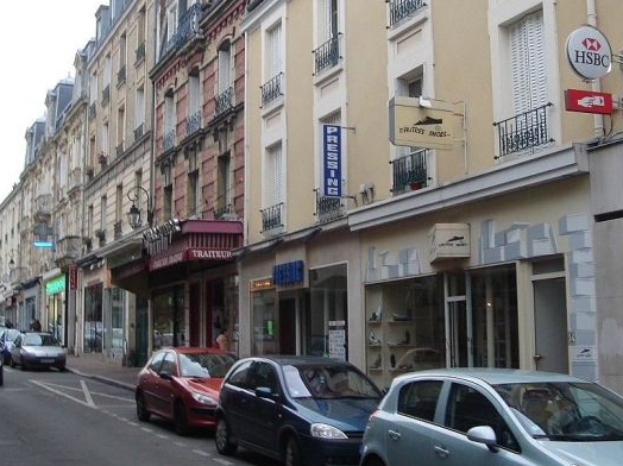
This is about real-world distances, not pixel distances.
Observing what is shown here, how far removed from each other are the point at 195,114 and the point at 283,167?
709cm

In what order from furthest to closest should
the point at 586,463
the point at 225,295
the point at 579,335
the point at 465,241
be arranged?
the point at 225,295
the point at 465,241
the point at 579,335
the point at 586,463

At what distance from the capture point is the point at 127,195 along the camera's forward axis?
113 ft

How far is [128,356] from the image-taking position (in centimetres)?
3439

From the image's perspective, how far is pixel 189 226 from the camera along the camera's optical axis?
77.6 ft

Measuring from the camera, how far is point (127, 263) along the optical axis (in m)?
30.5

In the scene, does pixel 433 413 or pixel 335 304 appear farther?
pixel 335 304

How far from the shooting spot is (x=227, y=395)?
12913mm

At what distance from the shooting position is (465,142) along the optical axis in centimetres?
1472

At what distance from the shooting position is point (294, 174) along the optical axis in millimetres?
21177

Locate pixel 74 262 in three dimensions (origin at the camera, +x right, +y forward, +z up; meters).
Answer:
(-11.57, 43.55, -1.42)

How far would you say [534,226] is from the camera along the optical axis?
43.3 feet

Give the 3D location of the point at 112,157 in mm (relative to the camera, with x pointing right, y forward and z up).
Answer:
(-8502, 38032, 3223)

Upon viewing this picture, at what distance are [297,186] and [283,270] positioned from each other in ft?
6.73

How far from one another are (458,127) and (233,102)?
11.2 metres

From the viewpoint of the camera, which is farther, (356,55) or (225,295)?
(225,295)

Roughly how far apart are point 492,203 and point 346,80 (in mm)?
5861

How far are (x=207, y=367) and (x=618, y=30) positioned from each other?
29.1 ft

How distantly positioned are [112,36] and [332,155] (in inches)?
952

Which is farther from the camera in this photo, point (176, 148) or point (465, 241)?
point (176, 148)

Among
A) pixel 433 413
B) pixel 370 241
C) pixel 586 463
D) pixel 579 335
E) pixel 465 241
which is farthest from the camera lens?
pixel 370 241

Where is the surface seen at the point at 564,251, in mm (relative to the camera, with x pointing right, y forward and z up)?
(3559, 12609, -259)

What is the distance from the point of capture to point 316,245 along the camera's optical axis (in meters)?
20.2
